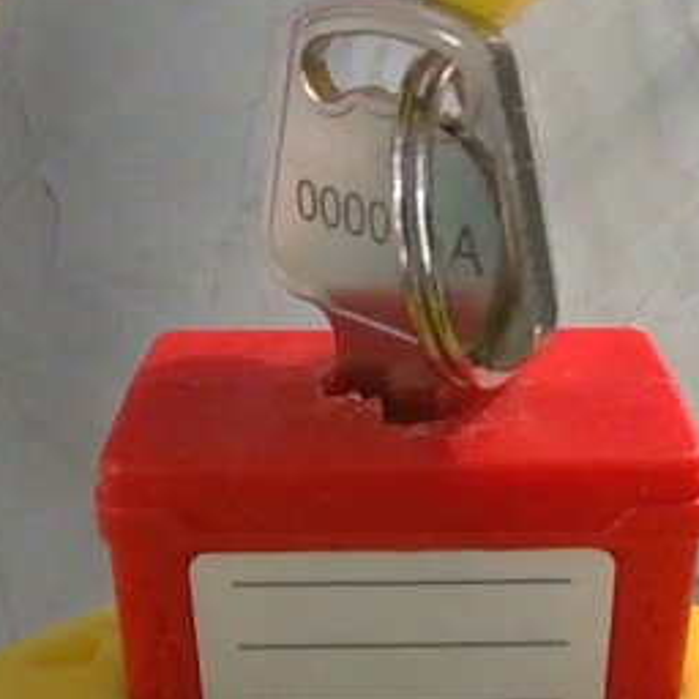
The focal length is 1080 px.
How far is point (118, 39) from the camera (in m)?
0.321
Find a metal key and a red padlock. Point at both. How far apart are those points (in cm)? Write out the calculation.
Metal key: at (408, 219), depth ~ 6.6 cm
Red padlock: at (402, 637), depth ~ 6.8 cm
Offset in the image plane ~ 2.6 cm
Depth offset = 6.8 - 6.6 = 0.2 cm
Straight-line distance = sqrt(offset in the image plane**2 + depth offset**2) = sqrt(2.6**2 + 0.2**2) = 2.6 cm
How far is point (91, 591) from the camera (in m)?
0.290
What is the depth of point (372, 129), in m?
0.067
